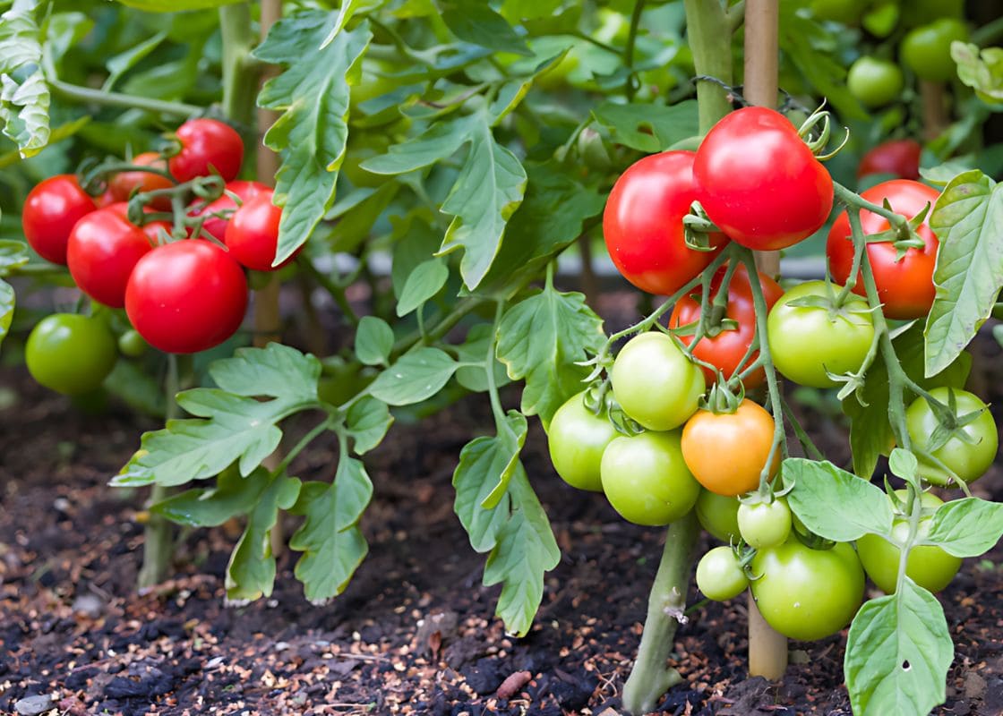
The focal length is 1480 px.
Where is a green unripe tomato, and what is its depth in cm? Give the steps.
Location: (918, 560)
Opposite edges: (857, 551), (960, 558)
Size in pixels = sqrt((960 - 857)^2 + (558 - 551)^2) = 103 px
Physical size ≈ 5.1 cm
Distance from the camera = focal length * physical size / size in pixels = 1480 * 5.1 / 103 = 73.3 cm
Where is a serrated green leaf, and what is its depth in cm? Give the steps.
Location: (309, 115)
Opposite edges: (289, 256), (317, 11)
Size in pixels = sqrt((317 - 289)^2 + (256 - 11)^2) = 247 px
Physical size ≈ 13.8 cm
Distance from the camera = focal length * physical size / size in pixels = 1480 * 13.8 / 247 = 82.7 cm
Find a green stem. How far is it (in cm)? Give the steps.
Location: (663, 619)
Opposite edges: (637, 714), (691, 511)
Size in pixels = sqrt((691 - 637)^2 + (714 - 511)^2) = 210 px
Physical size ≈ 11.7 cm
Distance from the camera = focal length * physical size / size in pixels = 1480 * 11.7 / 210 = 82.5 cm
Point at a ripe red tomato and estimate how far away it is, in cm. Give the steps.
Location: (761, 181)
Opposite edges: (717, 123), (805, 236)
Size in pixels = sqrt((805 - 717)^2 + (236 - 123)^2) = 143 px
Physical size ≈ 7.0 cm
Distance from the camera = focal length * physical size / size in pixels = 1480 * 7.0 / 143 = 72.4 cm
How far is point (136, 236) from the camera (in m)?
0.94
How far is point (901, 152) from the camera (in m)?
1.19
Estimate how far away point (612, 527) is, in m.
1.09
